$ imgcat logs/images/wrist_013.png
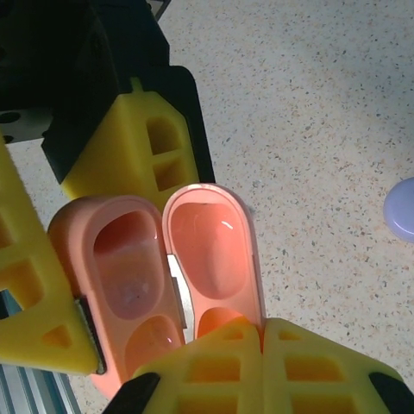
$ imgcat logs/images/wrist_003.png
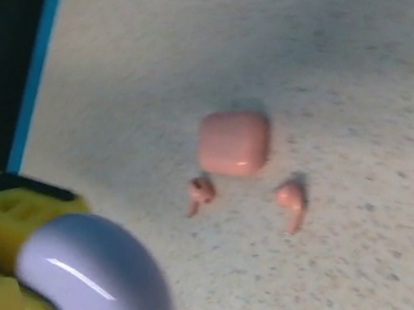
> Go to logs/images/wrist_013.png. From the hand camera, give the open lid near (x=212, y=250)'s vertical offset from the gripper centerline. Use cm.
up: 2.5 cm
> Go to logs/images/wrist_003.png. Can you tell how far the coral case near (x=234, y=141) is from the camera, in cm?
about 34.2 cm
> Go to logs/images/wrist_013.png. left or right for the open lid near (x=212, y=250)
left
